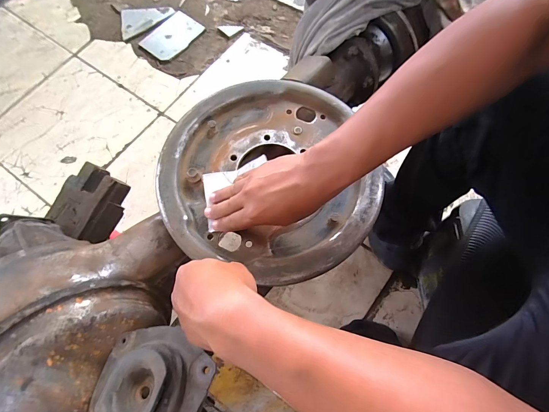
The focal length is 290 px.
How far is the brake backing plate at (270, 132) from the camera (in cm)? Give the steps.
Endpoints: (155, 182), (385, 182)
Real size ≈ 31.5 cm
Size in the image = 385 - 155 = 230 px
Depth = focal length · real size / size in the image = 290 · 31.5 / 230 = 39.7 cm
